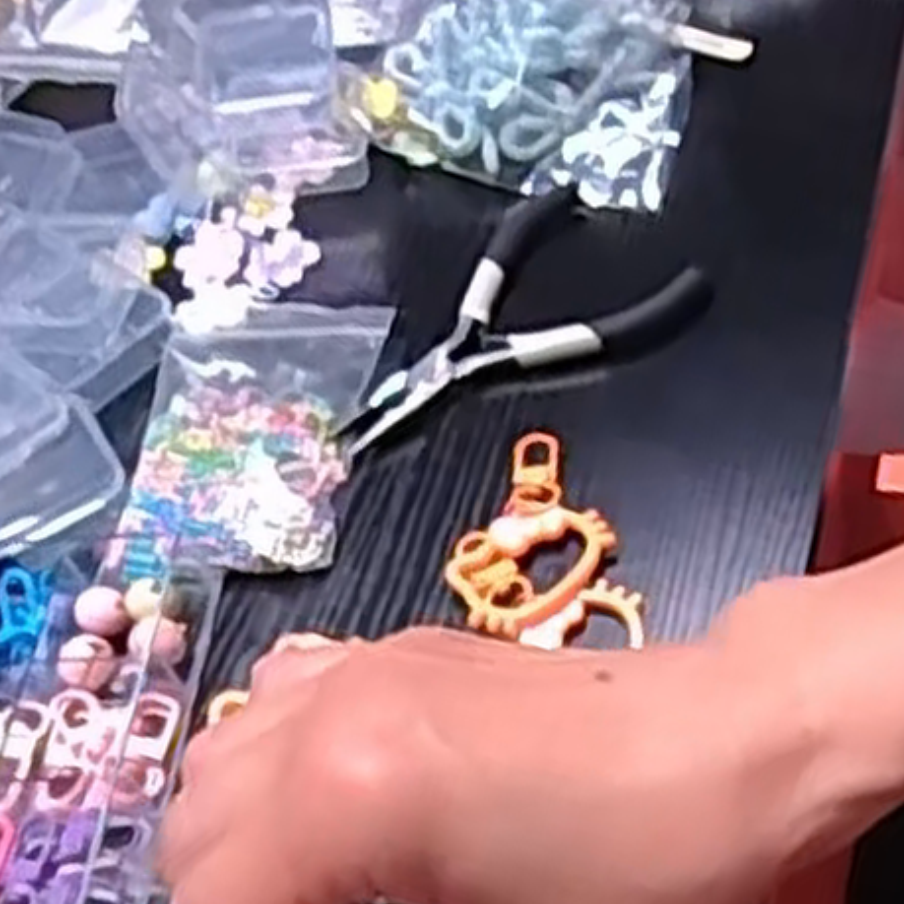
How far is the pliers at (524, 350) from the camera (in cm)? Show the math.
Opposite edges: (336, 435), (712, 289)
Actual size across the view ≈ 11.8 cm
Size in the image = sqrt((712 - 336)^2 + (435 - 289)^2) = 403 px
Focal length ≈ 1560 px
Depth = focal length * actual size / size in the image = 1560 * 11.8 / 403 = 45.7 cm
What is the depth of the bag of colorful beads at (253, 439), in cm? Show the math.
Opposite edges: (284, 304), (218, 571)
Actual size across the view ≈ 7.9 cm
Size in the image = sqrt((284 - 218)^2 + (571 - 304)^2) = 275 px
Depth = focal length * actual size / size in the image = 1560 * 7.9 / 275 = 44.8 cm
